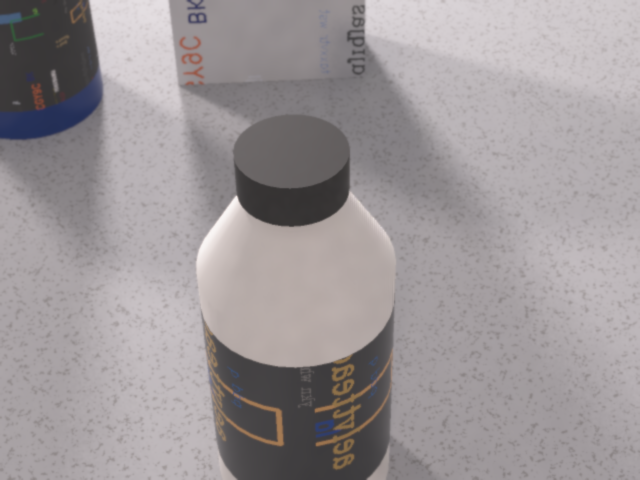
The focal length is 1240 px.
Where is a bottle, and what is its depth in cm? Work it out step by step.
Position in the image: (298, 312)
Opposite edges: (199, 297), (394, 297)
Size in pixels = 394 - 199 = 195 px
Real size ≈ 5.4 cm
Depth = focal length · real size / size in pixels = 1240 · 5.4 / 195 = 34.3 cm
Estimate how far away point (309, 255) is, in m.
0.321
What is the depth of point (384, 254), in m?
0.339
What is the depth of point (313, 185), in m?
0.309
